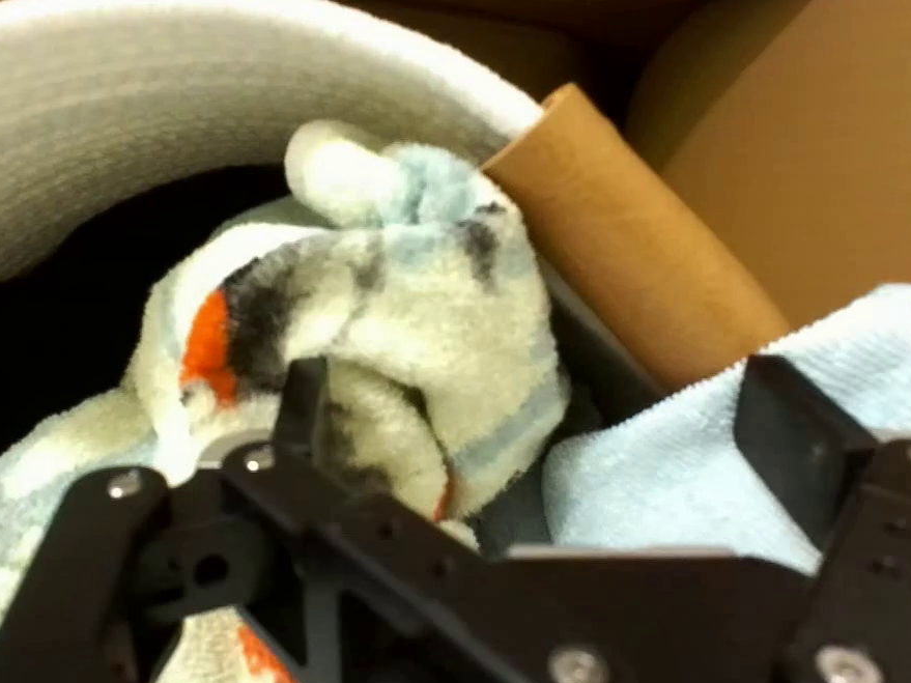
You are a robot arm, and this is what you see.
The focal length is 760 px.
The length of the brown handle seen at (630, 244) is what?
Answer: 6.3 centimeters
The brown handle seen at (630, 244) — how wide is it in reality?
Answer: 2.9 centimeters
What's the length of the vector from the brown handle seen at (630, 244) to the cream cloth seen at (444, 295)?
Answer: 3.9 centimeters
